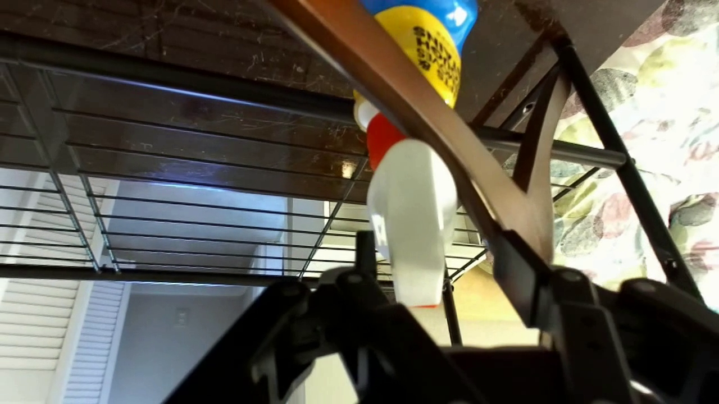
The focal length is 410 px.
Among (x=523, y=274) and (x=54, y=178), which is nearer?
(x=523, y=274)

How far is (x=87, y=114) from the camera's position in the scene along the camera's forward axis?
23.9 centimetres

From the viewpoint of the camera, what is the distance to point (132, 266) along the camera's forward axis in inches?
17.47

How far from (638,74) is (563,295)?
1152 millimetres

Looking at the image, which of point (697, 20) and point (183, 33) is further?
point (697, 20)

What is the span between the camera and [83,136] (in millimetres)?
258

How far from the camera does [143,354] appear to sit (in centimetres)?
241.9

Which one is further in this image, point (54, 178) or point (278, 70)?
point (278, 70)

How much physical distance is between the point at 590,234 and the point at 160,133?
3.630ft

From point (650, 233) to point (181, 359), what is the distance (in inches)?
110.51

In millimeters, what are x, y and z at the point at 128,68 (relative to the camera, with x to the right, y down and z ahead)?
(-122, -71, 215)

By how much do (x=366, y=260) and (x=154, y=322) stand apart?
2.83 m

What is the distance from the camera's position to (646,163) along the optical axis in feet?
4.53

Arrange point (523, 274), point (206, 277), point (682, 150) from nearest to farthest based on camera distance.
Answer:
point (523, 274), point (206, 277), point (682, 150)

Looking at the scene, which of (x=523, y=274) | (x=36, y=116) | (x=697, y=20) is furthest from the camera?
(x=697, y=20)

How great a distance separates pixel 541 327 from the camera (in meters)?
0.12

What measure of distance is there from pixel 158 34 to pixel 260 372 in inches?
14.27

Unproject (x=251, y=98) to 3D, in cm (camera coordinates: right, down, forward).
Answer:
(-6.4, -6.1, 23.7)

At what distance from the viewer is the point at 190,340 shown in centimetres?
266.3

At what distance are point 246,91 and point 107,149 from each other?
0.359 feet

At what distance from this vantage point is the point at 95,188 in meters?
0.31

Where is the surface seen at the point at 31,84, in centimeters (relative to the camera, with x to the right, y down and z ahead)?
(-17.5, -6.4, 21.8)

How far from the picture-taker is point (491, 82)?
0.44 meters
